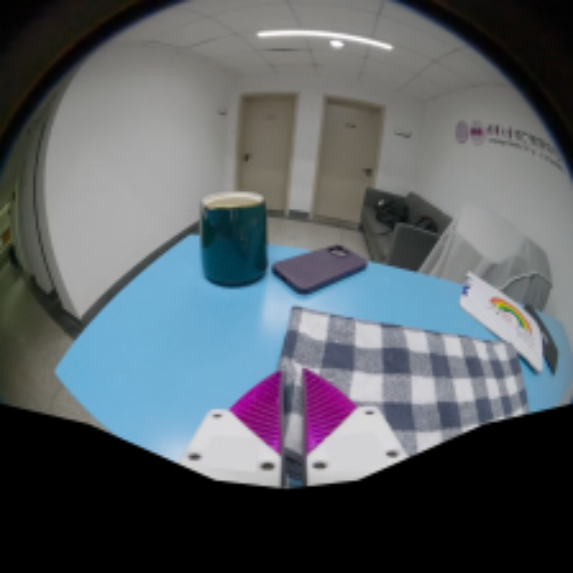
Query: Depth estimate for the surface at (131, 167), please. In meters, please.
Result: 1.41 m.
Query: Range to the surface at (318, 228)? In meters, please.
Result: It's 3.18 m away.
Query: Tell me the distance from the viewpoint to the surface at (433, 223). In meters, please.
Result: 1.79 m from the camera.
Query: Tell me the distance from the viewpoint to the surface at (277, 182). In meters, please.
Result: Around 3.40 m.
